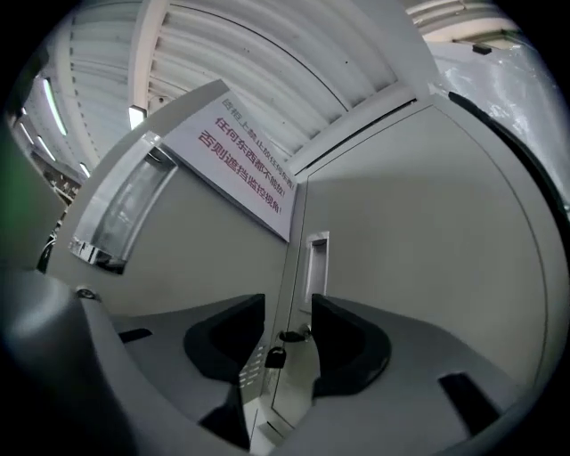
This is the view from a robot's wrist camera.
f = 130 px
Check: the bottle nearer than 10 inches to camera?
not in this picture
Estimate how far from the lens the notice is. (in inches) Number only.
6.3
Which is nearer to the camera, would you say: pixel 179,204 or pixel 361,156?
pixel 179,204
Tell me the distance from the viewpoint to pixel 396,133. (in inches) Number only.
5.0
